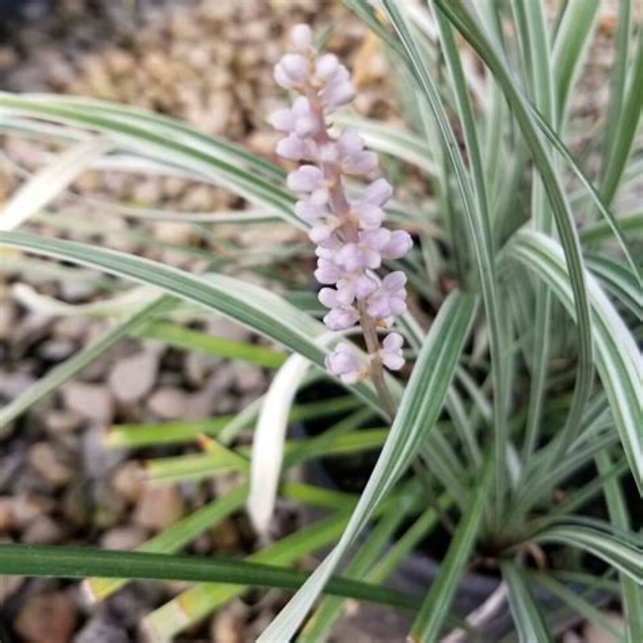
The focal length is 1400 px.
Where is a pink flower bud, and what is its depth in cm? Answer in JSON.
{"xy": [346, 364], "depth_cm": 27.7}
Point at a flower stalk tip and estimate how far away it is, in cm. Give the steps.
Position in the image: (341, 215)
Edge pixels: (300, 25), (390, 404)
Size in the image = sqrt((390 - 300)^2 + (404 - 25)^2) = 390 px
Real size ≈ 6.9 cm
Depth = focal length * real size / size in the image = 1400 * 6.9 / 390 = 24.8 cm
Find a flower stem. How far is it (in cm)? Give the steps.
Position in the image: (376, 360)
Edge pixels: (361, 303), (391, 421)
Size in the image = sqrt((391 - 361)^2 + (421 - 303)^2) = 122 px
Real size ≈ 2.4 cm
Depth = focal length * real size / size in the image = 1400 * 2.4 / 122 = 27.5 cm
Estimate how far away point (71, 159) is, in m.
0.364
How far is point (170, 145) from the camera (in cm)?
36.9
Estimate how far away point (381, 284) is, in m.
0.263
